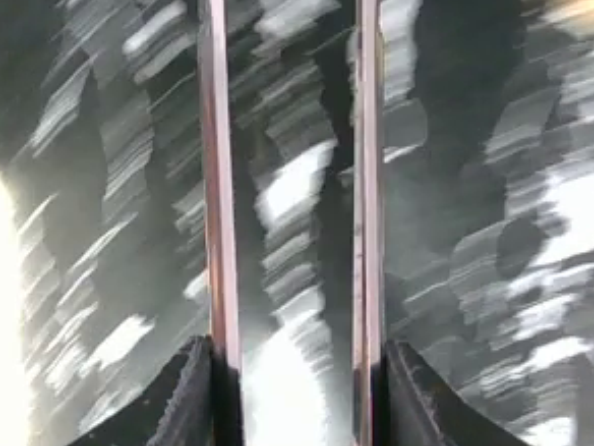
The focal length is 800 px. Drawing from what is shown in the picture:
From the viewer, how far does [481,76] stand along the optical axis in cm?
33.1

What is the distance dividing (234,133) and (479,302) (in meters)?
0.13

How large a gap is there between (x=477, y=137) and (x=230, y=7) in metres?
0.11

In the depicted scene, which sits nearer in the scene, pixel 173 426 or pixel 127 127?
pixel 173 426

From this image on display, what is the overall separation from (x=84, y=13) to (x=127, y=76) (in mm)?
30

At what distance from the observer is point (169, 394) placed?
113 mm

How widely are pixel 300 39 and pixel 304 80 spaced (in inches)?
0.64

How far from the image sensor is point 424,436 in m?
0.10

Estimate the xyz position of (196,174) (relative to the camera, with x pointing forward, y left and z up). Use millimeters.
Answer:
(333, 42, 20)

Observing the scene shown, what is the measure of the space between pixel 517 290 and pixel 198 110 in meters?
0.16

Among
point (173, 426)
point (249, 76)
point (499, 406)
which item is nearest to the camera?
point (173, 426)

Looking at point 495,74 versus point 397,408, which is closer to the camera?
point 397,408

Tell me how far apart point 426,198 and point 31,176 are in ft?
0.54

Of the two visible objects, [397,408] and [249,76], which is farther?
[249,76]

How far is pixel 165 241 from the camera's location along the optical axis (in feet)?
1.11

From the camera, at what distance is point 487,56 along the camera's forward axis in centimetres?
33.0

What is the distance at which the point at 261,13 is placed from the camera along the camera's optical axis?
1.067 ft

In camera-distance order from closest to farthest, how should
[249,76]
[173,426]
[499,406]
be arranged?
[173,426], [249,76], [499,406]

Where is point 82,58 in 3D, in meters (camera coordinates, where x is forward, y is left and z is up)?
(0.326, 0.087, 0.067)

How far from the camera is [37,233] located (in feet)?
1.10

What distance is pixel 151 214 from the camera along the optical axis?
335mm

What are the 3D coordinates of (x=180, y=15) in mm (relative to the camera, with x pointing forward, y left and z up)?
(325, 47, 83)

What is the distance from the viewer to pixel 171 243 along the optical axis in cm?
33.7
